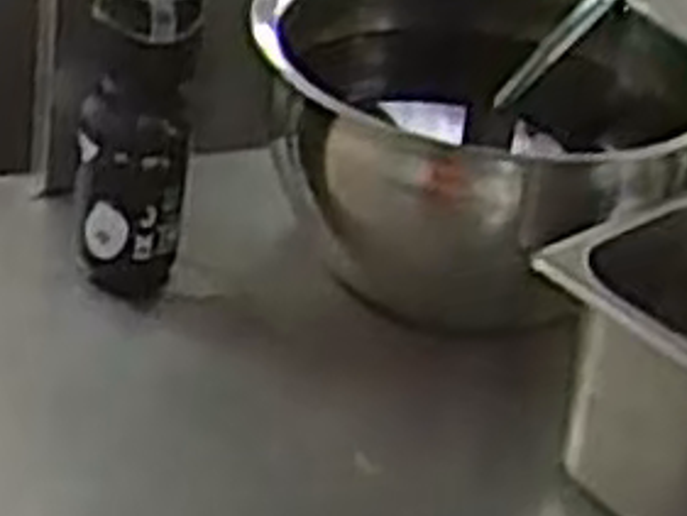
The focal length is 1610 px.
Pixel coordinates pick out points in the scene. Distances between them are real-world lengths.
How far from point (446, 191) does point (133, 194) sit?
19.1cm

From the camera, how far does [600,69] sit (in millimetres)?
1131

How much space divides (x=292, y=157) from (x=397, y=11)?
0.492ft

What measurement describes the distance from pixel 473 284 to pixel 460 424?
14.8cm

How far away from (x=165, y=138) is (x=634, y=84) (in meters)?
0.351

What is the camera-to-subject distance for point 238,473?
87.3 cm

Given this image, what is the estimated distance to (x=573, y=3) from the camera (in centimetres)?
113.5

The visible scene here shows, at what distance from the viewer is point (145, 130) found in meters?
0.969

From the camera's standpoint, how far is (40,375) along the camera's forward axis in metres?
0.948

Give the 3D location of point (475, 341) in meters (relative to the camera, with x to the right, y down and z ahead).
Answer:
(0.088, 0.056, 1.106)

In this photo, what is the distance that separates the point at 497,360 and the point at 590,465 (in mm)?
203

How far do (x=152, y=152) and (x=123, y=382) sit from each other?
0.145m

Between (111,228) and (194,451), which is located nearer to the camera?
(194,451)

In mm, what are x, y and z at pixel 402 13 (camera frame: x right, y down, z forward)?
(42, -177, 1178)

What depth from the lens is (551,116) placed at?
116.1cm

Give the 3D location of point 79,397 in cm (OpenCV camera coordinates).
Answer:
(-15.3, 8.1, 93.1)

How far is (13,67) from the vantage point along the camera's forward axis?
1.403m

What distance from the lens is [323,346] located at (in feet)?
3.619

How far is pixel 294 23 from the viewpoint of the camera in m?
1.149
